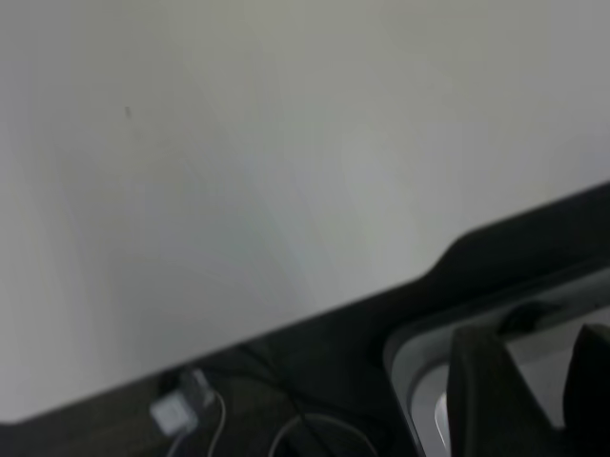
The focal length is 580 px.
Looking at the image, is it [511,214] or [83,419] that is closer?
[511,214]

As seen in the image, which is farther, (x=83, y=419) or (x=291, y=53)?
(x=83, y=419)

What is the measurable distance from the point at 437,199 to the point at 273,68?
18.4cm

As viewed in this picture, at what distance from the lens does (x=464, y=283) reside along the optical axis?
158.6cm

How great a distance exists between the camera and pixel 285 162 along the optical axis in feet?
1.674

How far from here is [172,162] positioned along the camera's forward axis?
0.508 metres

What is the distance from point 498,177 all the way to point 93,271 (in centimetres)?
36.1

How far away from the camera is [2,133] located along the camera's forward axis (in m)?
0.504

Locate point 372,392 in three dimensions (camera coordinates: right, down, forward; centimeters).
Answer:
(16.6, 43.2, 160.4)

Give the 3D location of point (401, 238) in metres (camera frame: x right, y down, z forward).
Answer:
(0.080, 0.003, 0.514)

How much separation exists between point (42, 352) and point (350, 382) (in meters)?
1.182

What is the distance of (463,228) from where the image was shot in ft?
1.690

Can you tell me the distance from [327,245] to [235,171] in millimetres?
103

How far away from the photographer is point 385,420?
63.27 inches

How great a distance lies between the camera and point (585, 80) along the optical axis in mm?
516

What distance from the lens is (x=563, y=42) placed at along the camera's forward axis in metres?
0.515

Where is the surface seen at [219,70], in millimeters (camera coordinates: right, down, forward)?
(-79, -143, 508)

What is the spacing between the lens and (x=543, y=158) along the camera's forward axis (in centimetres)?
51.6

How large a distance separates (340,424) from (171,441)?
0.453 meters

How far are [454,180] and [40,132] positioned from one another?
0.359m

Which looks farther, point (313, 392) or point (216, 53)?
point (313, 392)
